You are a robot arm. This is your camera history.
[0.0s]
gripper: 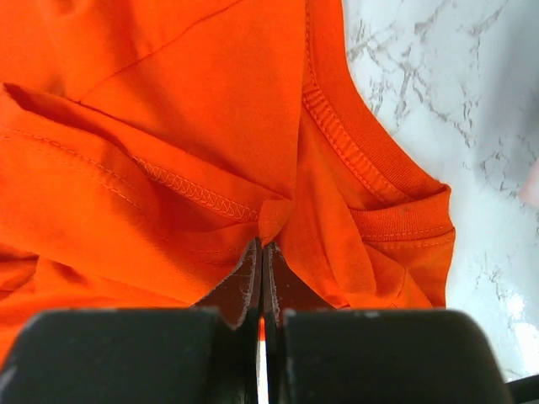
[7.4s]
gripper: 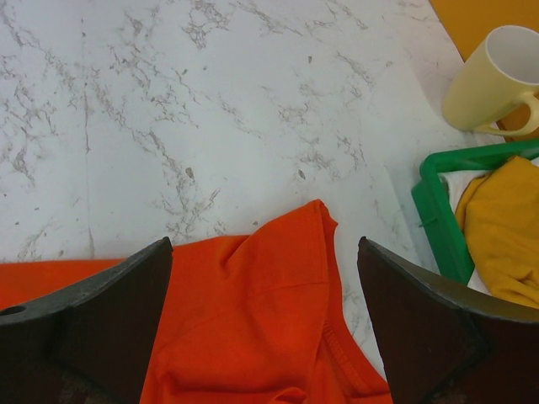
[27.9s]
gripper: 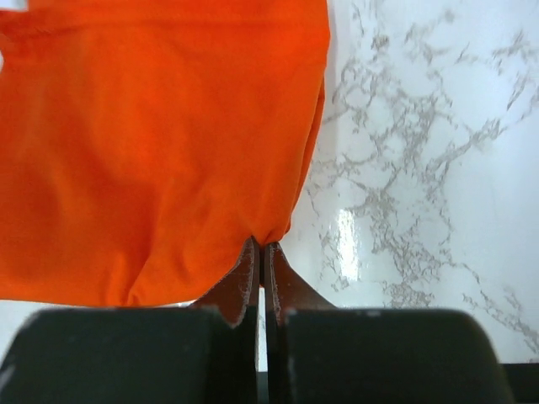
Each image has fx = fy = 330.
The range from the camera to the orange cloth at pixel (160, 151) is 8.7 inches.
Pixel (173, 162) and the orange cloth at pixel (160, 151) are 0.5 inches apart.
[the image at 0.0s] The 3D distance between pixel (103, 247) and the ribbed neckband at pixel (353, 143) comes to 5.3 inches.
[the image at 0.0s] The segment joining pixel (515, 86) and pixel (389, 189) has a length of 3.2 inches.
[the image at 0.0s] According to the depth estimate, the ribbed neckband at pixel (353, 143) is 6.6 inches from the camera.
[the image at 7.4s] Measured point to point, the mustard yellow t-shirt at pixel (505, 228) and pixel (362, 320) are 6.9 inches apart.
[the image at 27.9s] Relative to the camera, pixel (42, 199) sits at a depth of 8.3 inches.
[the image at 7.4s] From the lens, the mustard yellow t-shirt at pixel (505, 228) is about 13.1 inches away.
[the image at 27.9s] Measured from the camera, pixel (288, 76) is 8.7 inches away.
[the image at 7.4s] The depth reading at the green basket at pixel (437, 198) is 12.6 inches.
